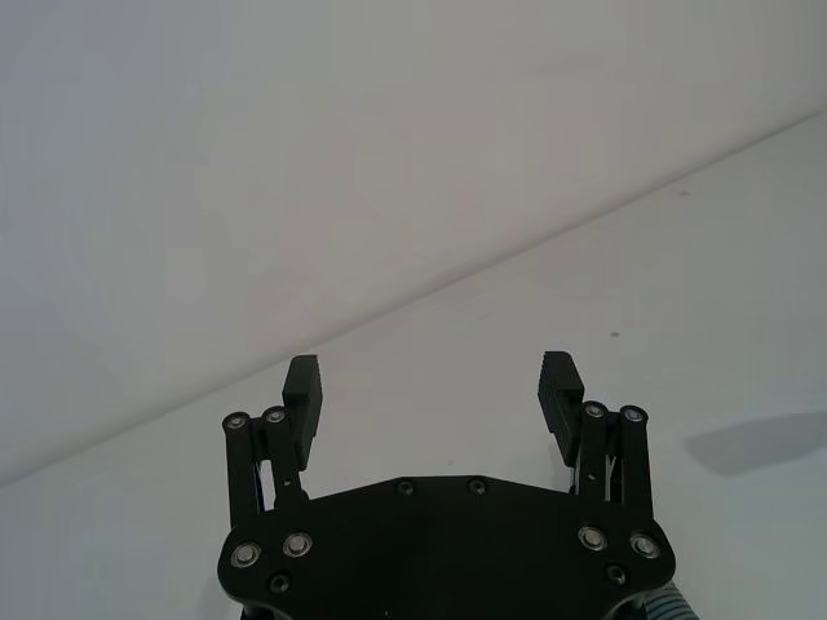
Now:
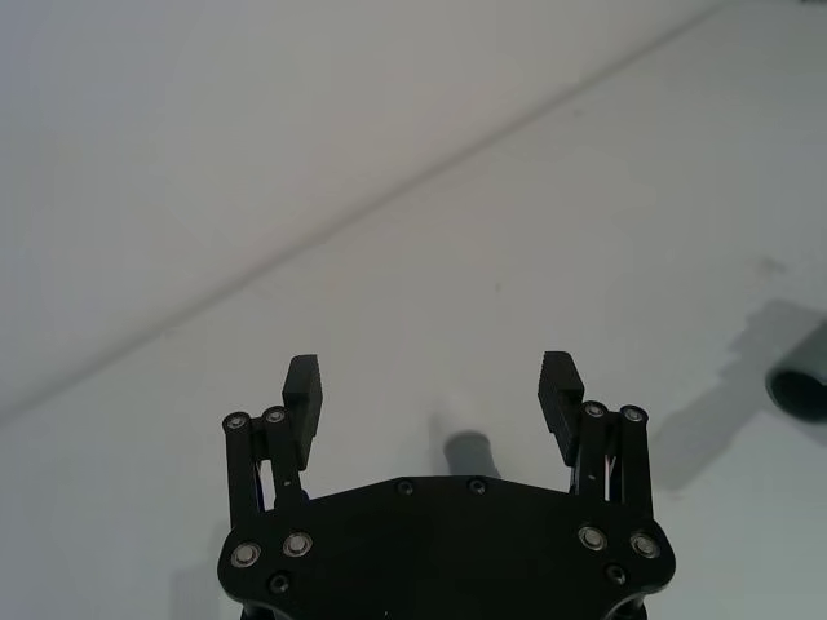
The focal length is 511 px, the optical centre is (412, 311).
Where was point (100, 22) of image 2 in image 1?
[284, 79]
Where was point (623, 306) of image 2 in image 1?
[749, 350]
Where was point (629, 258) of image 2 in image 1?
[750, 309]
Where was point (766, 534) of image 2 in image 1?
out of view
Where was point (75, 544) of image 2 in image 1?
[188, 534]
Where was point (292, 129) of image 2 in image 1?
[419, 182]
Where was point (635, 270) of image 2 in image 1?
[757, 319]
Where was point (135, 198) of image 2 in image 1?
[279, 229]
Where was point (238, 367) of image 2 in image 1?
[350, 391]
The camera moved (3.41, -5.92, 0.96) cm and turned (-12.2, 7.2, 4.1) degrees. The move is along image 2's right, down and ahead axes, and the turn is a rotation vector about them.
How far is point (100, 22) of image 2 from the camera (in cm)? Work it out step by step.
Match in image 1: (284, 79)
Lens distortion: small
Corrected for the turn = (284, 79) rotated by (12.2, -7.2, -4.1) degrees = (166, -70)
Parallax in y = -70 - 22 = -92 px
Pixels from centre = -70 - 311 = -381 px
Depth = (focal length * move down - pixels from centre * move ahead) / parallax = (511 * (-5.92) - (-381) * 0.96) / (-92) = (-3025.12 - (-365.76)) / (-92) = -2659.36 / (-92) = 28.9 cm
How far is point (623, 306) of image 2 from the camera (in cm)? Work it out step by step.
Match in image 1: (749, 350)
Lens distortion: small
Corrected for the turn = (749, 350) rotated by (12.2, -7.2, -4.1) degrees = (664, 221)
Parallax in y = 221 - 306 = -85 px
Pixels from centre = 221 - 311 = -90 px
Depth = (focal length * move down - pixels from centre * move ahead) / parallax = (511 * (-5.92) - (-90) * 0.96) / (-85) = (-3025.12 - (-86.4)) / (-85) = -2938.72 / (-85) = 34.6 cm
